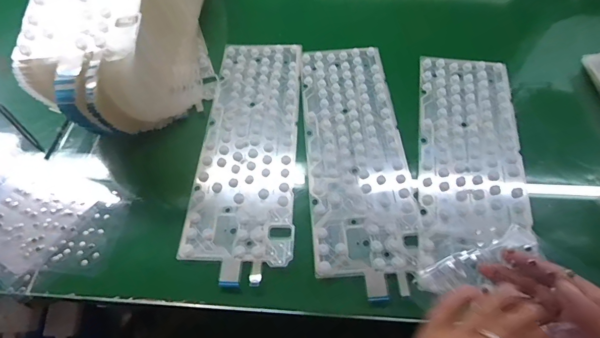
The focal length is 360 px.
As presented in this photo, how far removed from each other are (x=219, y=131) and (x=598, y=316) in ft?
1.357

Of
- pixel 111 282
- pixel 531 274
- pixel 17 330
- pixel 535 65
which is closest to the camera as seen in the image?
pixel 531 274

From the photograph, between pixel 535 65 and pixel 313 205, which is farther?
pixel 535 65

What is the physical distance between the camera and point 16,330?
0.432 metres

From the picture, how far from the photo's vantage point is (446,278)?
32.8 cm

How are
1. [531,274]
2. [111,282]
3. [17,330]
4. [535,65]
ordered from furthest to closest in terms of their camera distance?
[535,65] > [17,330] > [111,282] > [531,274]

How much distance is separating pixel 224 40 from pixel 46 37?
0.410m

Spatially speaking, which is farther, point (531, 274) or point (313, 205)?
point (313, 205)

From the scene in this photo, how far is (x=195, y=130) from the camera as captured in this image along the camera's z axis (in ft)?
1.644

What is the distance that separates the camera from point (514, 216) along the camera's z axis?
1.250 feet

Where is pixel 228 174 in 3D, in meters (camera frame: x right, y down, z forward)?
(-0.087, 0.007, 0.436)

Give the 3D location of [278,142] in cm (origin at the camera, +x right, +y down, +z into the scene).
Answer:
(-2.8, -3.5, 46.1)

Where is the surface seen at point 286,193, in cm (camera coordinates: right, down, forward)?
(-1.6, 2.9, 41.9)

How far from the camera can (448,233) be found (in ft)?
1.243

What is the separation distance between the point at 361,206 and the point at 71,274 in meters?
0.318

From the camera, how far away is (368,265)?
368mm

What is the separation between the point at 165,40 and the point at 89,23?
0.117 meters

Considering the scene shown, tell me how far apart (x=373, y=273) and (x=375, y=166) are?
0.131 meters

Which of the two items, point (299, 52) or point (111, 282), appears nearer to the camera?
point (111, 282)

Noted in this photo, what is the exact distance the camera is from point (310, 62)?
53.7 centimetres

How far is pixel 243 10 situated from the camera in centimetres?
72.3

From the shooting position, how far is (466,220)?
383mm

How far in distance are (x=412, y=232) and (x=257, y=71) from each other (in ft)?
1.040
